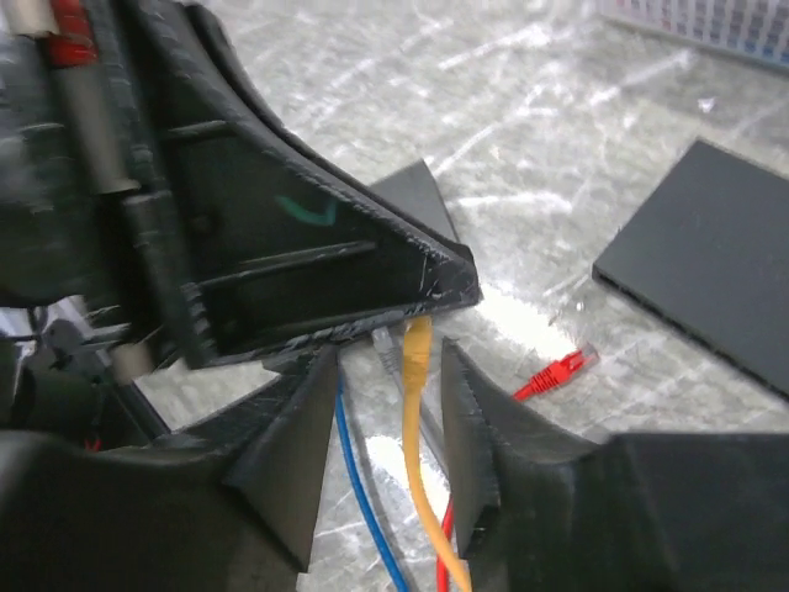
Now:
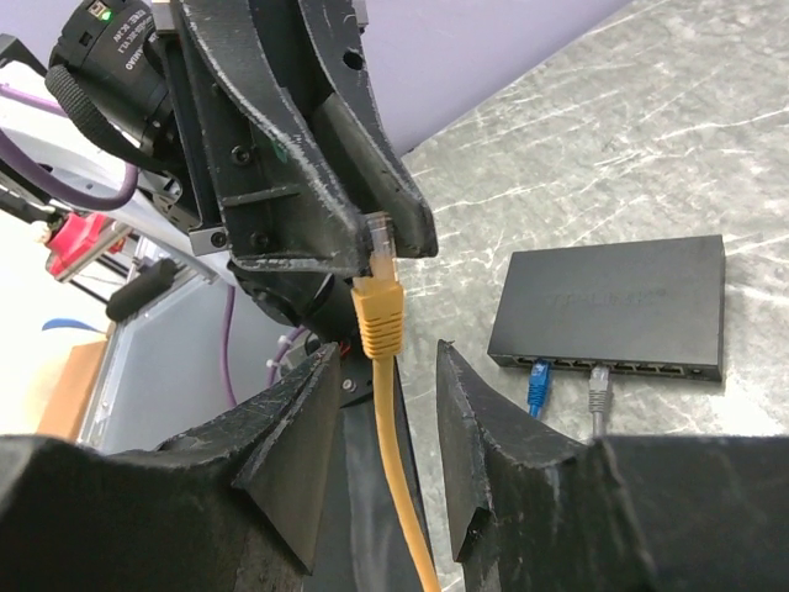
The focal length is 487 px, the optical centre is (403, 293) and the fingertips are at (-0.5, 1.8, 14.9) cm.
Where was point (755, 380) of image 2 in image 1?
[501, 276]
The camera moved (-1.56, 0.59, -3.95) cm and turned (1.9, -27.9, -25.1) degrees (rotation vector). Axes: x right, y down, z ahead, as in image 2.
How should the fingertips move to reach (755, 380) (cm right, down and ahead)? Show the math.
Same point in image 1: (501, 276)
Lens distortion: small, but the point shifts too little to triangulate reliably
Depth ≈ 29.7 cm
Right of the camera ≈ 21.7 cm
Down from the camera ≈ 5.4 cm
From the fingertips = (right, down, depth) − fingertips = (21.7, 5.4, 29.7) − (-0.5, 1.8, 14.9) = (22.2, 3.6, 14.8) cm
Would the fingertips close on that exact spot? no
